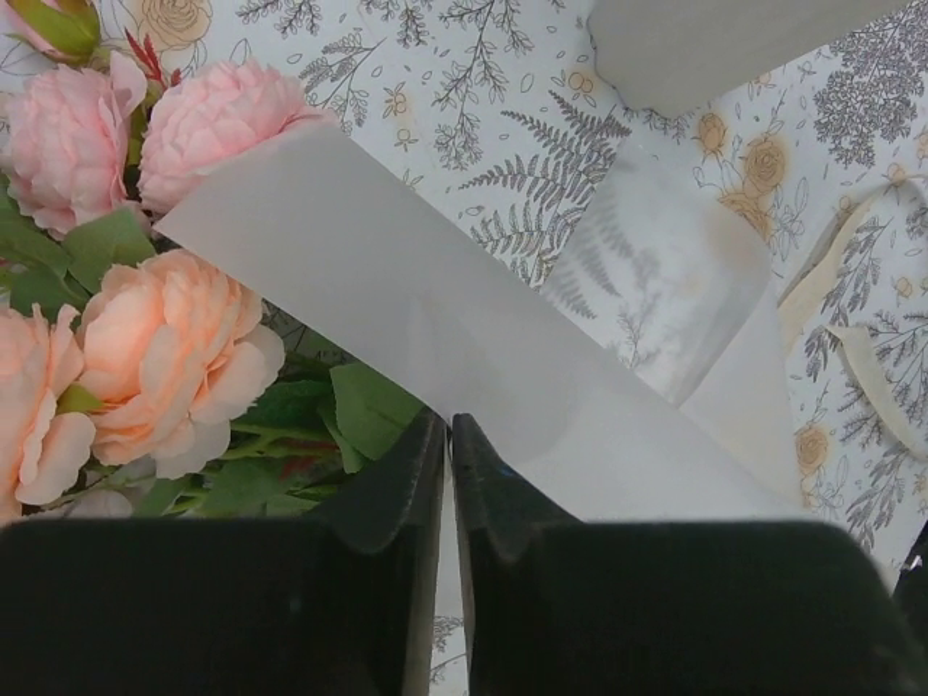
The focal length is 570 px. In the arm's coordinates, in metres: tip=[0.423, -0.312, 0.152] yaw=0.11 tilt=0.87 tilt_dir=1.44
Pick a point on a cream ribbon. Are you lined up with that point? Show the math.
Cream ribbon: at (801, 303)
Spot straight below the gripper: (378, 380)
Error right in the picture: about 0.245 m
Error up in the picture: about 0.040 m
Picture right, in the arm's axes = (cos(yaw), sin(yaw)) = (cos(0.11), sin(0.11)) = (0.994, 0.110)
Picture up, in the arm's axes = (-sin(yaw), cos(yaw)) = (-0.110, 0.994)
Move = error right * picture right + error up * picture up = 0.245 * (0.994, 0.110) + 0.040 * (-0.110, 0.994) = (0.239, 0.067) m
New position = tip + move = (0.423, -0.312) + (0.239, 0.067) = (0.662, -0.245) m
Length of the move = sqrt(0.239^2 + 0.067^2) = 0.248 m
Lined up (within 0.02 m)? 0.248 >= 0.02, so no
